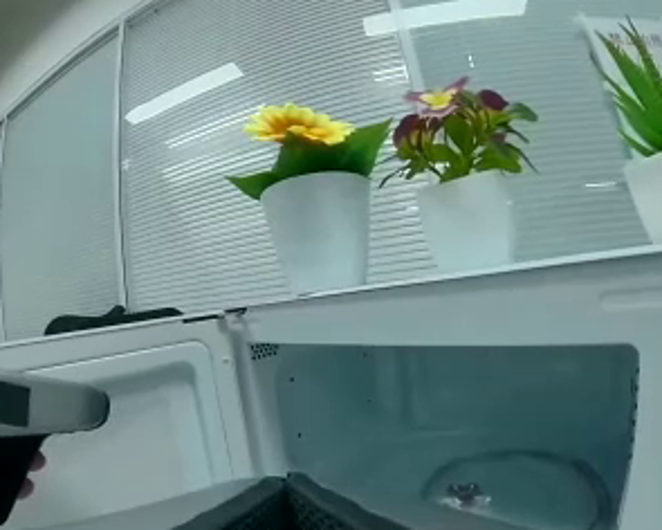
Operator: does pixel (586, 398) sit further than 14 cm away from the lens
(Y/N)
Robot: Y
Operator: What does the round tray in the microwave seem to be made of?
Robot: Clear glass
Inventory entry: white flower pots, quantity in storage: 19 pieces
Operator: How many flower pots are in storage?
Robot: There are 19 flower pots in storage.
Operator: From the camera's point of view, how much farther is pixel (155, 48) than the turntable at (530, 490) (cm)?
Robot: My estimate is 94.6 cm.
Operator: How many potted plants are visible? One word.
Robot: Three
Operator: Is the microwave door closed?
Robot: No, the microwave door is open.
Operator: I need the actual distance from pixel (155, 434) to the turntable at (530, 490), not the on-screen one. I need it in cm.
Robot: ~34.4 cm
